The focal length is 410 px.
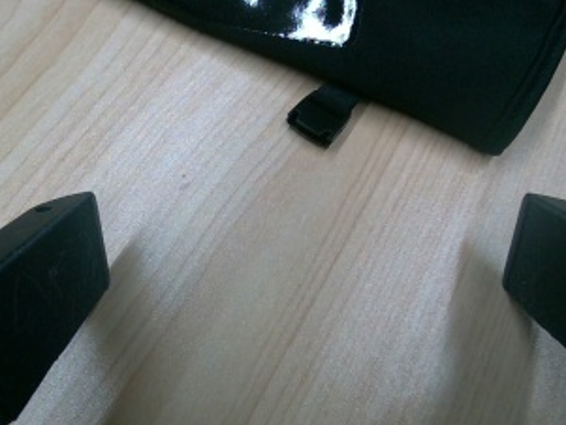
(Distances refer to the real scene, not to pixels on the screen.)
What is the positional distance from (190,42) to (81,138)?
0.044m

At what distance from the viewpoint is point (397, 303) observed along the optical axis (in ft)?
0.314

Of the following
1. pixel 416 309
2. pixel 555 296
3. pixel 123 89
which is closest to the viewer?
pixel 555 296

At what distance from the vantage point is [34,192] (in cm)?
10.3

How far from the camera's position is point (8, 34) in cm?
12.3

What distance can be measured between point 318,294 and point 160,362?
38mm

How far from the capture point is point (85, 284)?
75mm

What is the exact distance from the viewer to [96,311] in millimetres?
93

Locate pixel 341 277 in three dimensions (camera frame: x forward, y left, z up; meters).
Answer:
(0.097, -0.014, -0.015)

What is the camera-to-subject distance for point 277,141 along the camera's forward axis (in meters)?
0.111

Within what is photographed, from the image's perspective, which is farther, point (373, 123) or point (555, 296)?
point (373, 123)

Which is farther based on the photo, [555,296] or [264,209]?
[264,209]

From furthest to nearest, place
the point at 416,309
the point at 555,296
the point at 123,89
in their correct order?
the point at 123,89
the point at 416,309
the point at 555,296

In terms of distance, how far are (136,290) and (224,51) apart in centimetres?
7.4

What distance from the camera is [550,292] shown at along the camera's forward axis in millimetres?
76

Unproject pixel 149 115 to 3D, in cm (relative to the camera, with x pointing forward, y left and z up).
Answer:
(11.3, 3.7, 2.7)

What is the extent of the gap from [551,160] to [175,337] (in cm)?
10.8

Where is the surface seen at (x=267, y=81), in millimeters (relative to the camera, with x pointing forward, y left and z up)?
(119, 4, 38)

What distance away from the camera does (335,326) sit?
93mm

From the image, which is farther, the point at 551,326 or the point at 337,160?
the point at 337,160

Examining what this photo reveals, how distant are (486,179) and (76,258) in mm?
99

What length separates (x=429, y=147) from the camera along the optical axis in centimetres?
11.2

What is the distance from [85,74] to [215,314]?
80 mm
